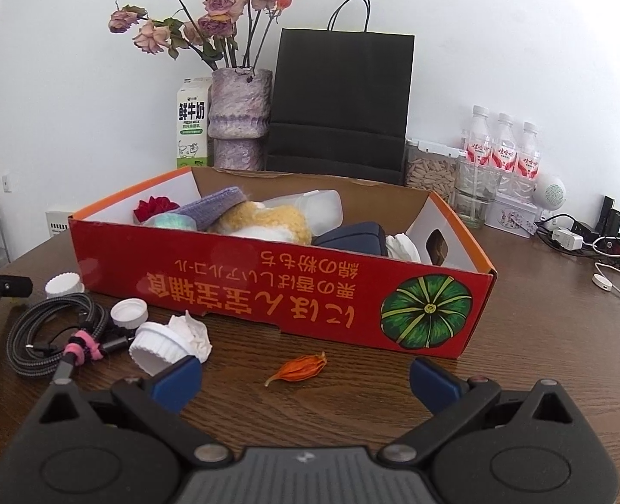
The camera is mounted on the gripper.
Of the spot at (328,20) and the spot at (235,445), the one with the larger depth is the spot at (328,20).
The vector from the spot at (378,26) to the spot at (328,20) has a length of 10.6 centimeters.
The spot at (508,99) is at a depth of 54.4 centimeters.
